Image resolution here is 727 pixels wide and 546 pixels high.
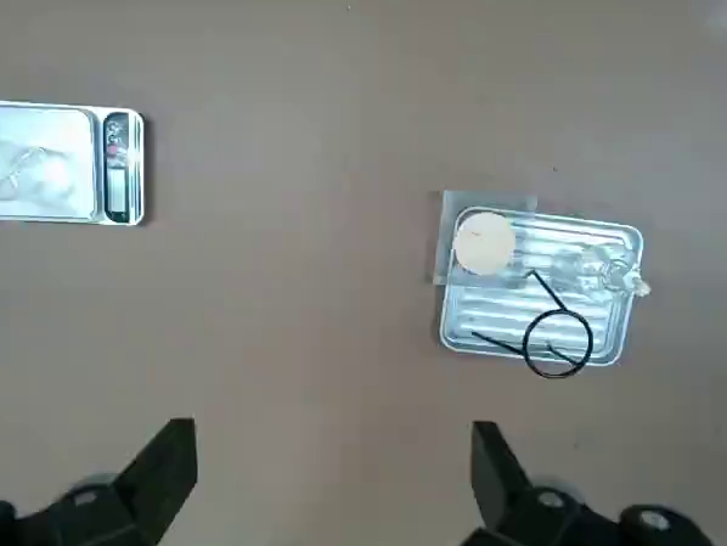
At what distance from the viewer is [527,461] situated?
2.261 feet

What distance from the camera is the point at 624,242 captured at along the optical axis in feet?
2.098

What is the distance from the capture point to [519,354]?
658mm

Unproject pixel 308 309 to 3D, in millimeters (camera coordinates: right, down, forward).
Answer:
(-77, 51, 655)

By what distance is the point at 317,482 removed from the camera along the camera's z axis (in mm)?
692

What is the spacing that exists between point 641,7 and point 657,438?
592mm

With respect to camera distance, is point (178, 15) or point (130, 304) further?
point (130, 304)

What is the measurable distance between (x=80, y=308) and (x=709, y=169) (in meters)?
0.879

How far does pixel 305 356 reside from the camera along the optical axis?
0.664 meters

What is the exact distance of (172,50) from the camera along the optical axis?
60.4 centimetres

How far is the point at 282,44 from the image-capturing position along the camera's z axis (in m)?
0.603

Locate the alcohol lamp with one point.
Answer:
[603, 270]

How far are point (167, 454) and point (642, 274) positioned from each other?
0.688 metres

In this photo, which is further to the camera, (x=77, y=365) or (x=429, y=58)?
(x=77, y=365)

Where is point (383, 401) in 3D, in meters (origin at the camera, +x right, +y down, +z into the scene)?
(0.029, 0.185, 0.674)

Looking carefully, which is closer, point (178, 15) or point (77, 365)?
point (178, 15)

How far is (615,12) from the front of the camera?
23.60 inches

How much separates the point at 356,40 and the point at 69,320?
0.546 metres
